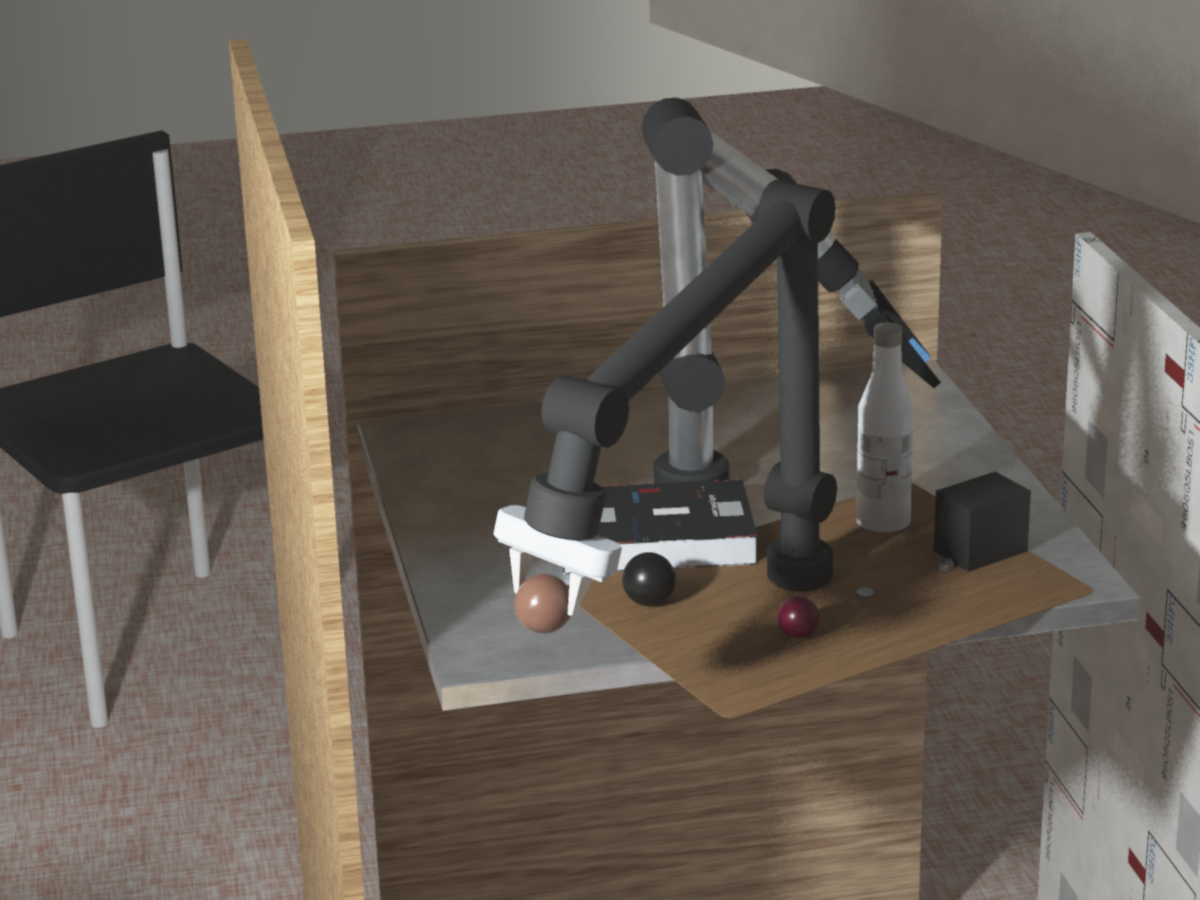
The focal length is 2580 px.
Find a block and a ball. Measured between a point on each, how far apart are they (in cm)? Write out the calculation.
Block: pixel (982, 521), depth ≈ 273.9 cm
Ball: pixel (648, 579), depth ≈ 266.9 cm
Difference across the image ≈ 36.1 cm
Depth difference = 273.9 - 266.9 = 7.0 cm
Total distance = √(difference across the image² + depth difference²) = √(36.1² + 7.0²) = 36.8 cm
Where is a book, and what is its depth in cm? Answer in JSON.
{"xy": [681, 522], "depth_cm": 280.4}
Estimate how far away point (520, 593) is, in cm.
233.8
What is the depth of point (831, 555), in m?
2.729
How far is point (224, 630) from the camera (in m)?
4.574
